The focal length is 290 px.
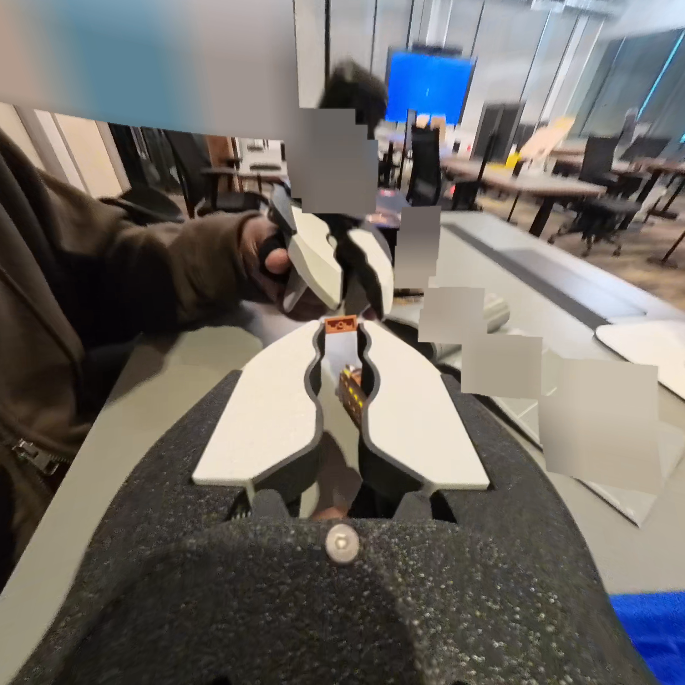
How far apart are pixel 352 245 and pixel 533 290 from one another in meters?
0.395

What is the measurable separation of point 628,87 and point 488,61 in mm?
2203

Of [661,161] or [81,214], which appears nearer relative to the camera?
[81,214]

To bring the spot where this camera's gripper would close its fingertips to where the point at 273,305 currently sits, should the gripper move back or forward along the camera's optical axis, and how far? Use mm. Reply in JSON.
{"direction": "forward", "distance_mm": 253}

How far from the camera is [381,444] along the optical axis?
72 millimetres

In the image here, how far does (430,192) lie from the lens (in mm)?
2265

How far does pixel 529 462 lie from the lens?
0.069 meters

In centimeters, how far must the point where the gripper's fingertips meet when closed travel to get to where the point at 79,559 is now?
20.7

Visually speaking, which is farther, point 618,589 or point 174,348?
point 174,348

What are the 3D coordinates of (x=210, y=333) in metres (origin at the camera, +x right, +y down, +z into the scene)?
(-0.157, -0.011, 0.341)

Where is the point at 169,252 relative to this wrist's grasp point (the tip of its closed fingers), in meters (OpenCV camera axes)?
(-0.184, -0.088, 0.162)

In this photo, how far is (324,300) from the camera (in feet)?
0.550

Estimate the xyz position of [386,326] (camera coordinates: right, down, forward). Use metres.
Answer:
(0.056, -0.020, 0.368)

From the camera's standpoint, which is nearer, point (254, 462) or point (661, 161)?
point (254, 462)

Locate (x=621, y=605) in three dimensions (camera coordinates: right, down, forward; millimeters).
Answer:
(93, 88, 96)

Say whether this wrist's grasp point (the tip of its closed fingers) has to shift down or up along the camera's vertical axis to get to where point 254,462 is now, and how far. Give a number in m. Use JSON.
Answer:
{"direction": "down", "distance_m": 0.036}

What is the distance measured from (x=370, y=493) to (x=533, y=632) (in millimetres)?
179

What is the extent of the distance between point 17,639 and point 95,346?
0.828 ft

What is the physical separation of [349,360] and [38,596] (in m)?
0.262

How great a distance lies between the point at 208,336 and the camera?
337 millimetres

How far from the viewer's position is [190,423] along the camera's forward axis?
0.248ft

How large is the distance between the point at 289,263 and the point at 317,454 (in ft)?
0.552

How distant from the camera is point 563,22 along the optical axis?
4.690 metres

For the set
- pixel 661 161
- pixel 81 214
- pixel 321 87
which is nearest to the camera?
pixel 81 214

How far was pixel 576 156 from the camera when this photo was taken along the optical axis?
3616 millimetres

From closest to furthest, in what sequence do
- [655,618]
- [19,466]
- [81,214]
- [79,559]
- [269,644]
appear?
1. [269,644]
2. [655,618]
3. [79,559]
4. [19,466]
5. [81,214]

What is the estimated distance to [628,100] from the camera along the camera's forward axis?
180.07 inches
